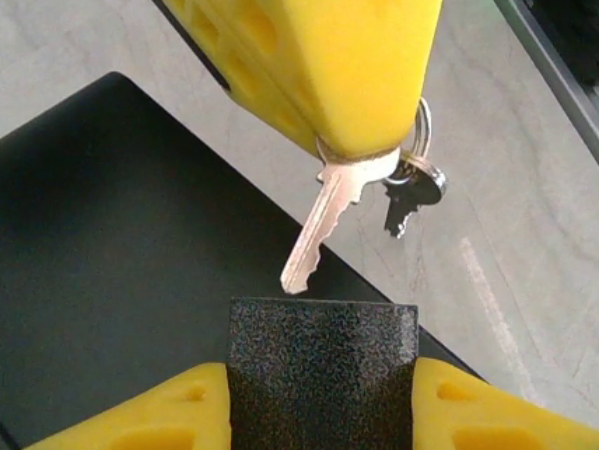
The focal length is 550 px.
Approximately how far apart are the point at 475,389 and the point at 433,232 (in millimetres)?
246

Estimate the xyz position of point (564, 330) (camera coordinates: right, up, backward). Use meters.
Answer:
(0.144, -0.057, -0.296)

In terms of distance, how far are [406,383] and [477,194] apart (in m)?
0.267

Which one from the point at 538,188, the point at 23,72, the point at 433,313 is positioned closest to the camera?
the point at 433,313

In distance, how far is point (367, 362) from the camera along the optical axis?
0.088 meters

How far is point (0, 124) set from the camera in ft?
1.147

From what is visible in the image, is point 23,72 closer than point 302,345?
No

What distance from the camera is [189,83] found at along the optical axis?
0.366 m

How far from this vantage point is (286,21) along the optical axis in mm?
84

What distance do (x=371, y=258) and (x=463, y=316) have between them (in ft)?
0.193

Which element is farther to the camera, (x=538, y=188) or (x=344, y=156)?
(x=538, y=188)

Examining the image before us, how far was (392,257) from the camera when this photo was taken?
313 mm

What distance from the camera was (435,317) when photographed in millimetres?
298

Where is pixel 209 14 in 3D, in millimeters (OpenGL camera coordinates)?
(-18, 41, -106)

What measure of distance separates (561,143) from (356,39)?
1.013 ft

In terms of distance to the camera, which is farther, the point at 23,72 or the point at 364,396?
the point at 23,72

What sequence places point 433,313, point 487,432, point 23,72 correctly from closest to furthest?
1. point 487,432
2. point 433,313
3. point 23,72

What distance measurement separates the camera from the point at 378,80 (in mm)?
92

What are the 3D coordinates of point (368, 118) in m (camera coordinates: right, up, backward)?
(0.012, 0.019, -0.095)

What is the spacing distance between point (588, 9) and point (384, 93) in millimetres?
381

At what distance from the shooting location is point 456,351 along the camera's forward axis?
0.952 feet

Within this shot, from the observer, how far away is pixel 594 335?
0.966ft

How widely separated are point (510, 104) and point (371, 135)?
303 millimetres
